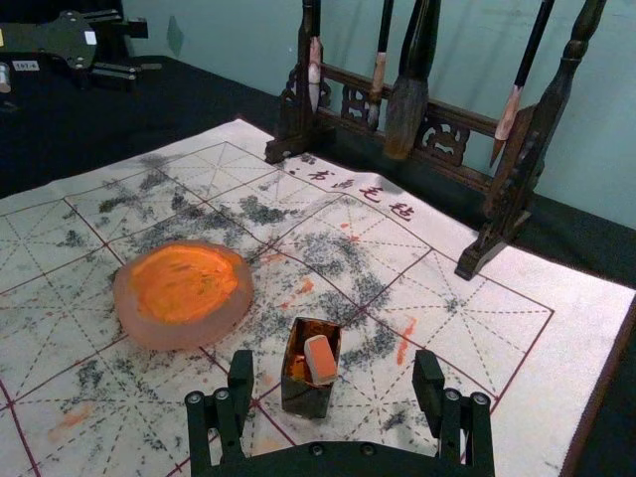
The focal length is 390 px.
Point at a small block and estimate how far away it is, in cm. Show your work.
Pixel: (319, 357)
Edge pixels: (313, 337), (327, 384)
Size in pixels = √((327 - 313)² + (384 - 337)²) = 49 px
Physical size ≈ 2.0 cm
Distance from the camera = focal length · physical size / size in pixels = 390 · 2.0 / 49 = 15.9 cm
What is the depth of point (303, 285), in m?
0.29
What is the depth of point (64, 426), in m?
0.21
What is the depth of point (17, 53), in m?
0.33
